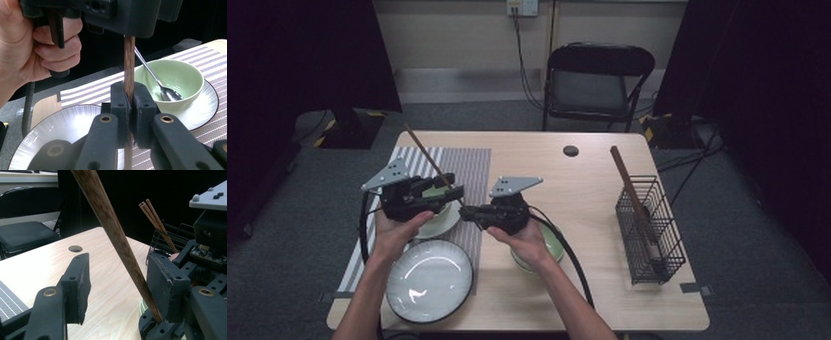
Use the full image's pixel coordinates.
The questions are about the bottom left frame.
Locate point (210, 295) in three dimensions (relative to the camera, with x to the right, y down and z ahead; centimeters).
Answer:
(4.1, 1.7, 6.8)

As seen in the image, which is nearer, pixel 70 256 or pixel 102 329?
pixel 102 329

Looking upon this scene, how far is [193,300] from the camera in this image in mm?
67

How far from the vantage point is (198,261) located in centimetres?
16.4

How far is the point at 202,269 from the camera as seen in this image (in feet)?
0.527

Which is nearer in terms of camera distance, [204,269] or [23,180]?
[204,269]

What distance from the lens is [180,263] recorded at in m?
0.165

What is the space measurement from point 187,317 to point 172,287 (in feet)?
0.048

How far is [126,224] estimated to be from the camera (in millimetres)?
1306

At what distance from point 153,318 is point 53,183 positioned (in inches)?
70.88

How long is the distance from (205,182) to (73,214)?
1.179m

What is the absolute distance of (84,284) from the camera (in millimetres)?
84

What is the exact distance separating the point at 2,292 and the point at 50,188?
73.3 centimetres

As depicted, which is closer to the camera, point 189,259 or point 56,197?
point 189,259

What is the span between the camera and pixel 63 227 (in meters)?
1.653

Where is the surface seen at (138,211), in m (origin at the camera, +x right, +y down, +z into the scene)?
(0.183, -0.330, 1.196)

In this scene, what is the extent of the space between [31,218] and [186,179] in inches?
55.16

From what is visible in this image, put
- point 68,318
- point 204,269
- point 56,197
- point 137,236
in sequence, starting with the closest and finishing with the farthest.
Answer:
point 68,318, point 204,269, point 56,197, point 137,236

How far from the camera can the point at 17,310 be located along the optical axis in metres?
0.302

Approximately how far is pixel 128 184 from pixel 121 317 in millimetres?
1063

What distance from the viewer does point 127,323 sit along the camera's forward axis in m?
0.324

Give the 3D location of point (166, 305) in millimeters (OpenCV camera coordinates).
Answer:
(26, 25, 77)

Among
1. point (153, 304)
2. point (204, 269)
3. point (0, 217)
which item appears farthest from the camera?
point (0, 217)
